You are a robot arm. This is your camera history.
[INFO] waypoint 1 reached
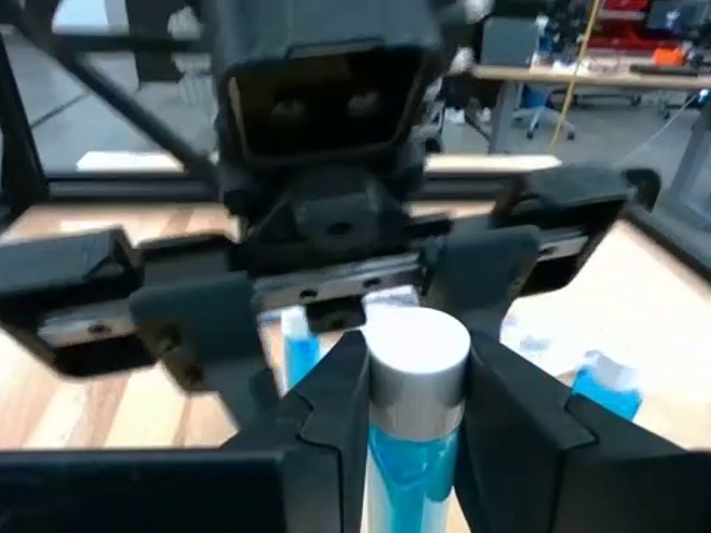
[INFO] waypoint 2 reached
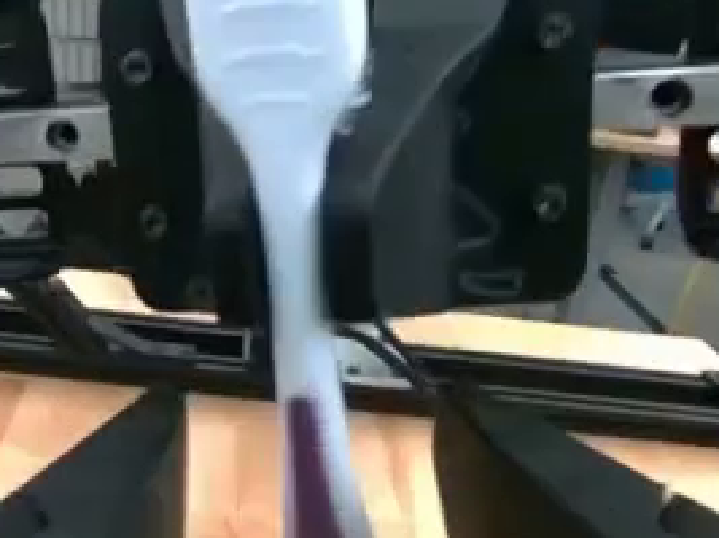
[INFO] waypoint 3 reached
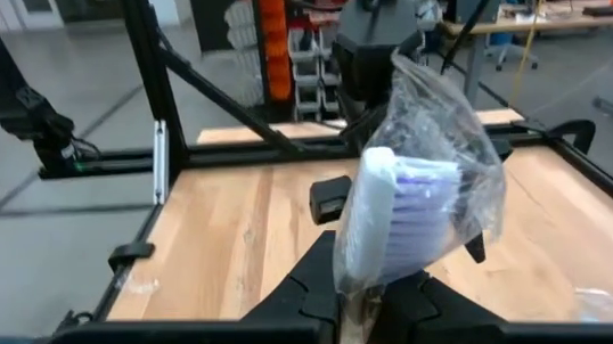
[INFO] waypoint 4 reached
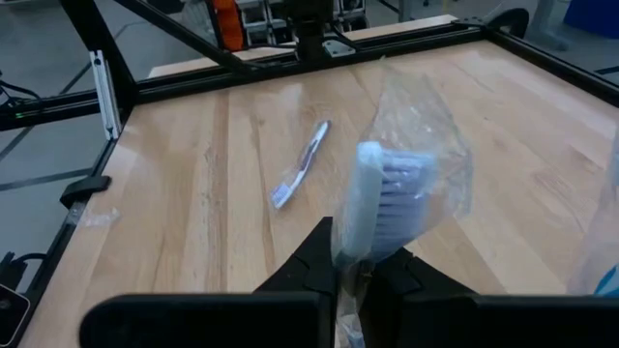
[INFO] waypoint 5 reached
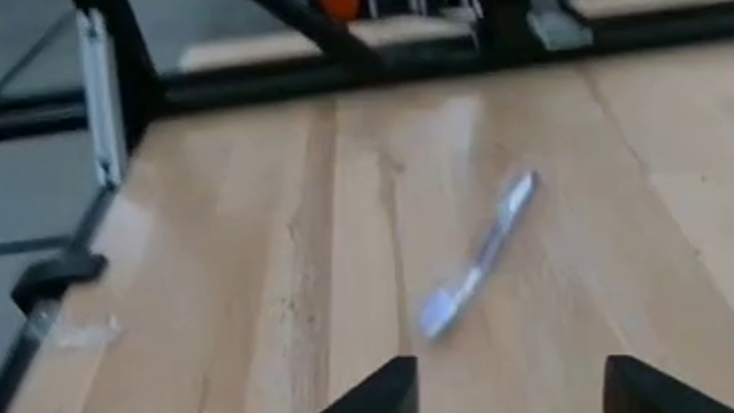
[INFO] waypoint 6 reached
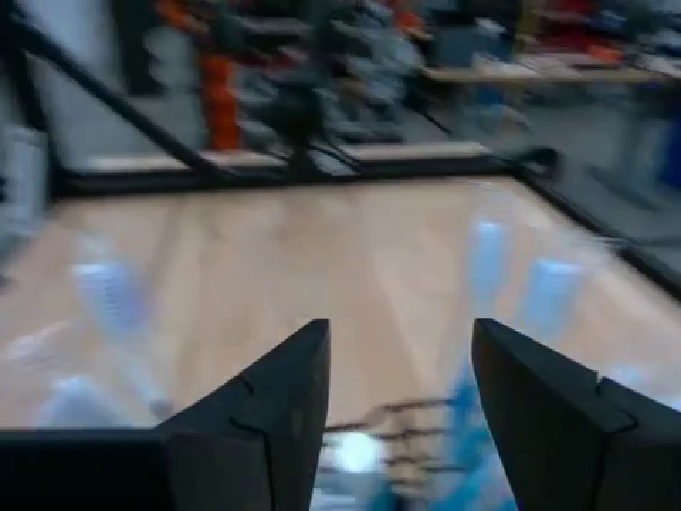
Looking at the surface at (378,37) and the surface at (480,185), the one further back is the surface at (378,37).
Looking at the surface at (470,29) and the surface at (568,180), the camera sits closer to the surface at (470,29).
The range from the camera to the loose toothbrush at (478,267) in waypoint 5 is 41.2cm.
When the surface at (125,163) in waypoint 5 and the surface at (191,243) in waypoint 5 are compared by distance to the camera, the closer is the surface at (191,243) in waypoint 5.
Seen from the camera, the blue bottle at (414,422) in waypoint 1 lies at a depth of 9.6cm.
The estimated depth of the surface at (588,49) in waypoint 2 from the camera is 13.2cm.
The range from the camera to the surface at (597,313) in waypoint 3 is 39.4cm.
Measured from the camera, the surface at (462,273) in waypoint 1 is 14.0cm away.
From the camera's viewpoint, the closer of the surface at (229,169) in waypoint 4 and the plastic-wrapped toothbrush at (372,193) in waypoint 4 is the plastic-wrapped toothbrush at (372,193) in waypoint 4.
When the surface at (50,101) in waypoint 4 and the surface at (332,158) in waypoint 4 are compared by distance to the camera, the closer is the surface at (332,158) in waypoint 4.
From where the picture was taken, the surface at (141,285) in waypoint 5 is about 45.8cm away.
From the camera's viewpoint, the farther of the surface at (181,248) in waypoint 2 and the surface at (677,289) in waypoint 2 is the surface at (677,289) in waypoint 2.
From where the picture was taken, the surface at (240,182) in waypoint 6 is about 72.0cm away.
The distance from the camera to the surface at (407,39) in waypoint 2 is 11.3cm.
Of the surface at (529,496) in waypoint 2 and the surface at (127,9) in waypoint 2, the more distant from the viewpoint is the surface at (127,9) in waypoint 2.
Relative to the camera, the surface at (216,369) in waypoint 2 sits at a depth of 57.8cm.
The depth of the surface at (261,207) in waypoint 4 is 36.0cm.
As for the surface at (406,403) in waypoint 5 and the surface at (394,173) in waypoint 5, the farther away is the surface at (394,173) in waypoint 5.
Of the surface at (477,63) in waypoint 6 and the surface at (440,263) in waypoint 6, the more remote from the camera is the surface at (477,63) in waypoint 6.
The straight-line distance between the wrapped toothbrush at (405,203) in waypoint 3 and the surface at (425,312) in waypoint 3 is 2.1cm.
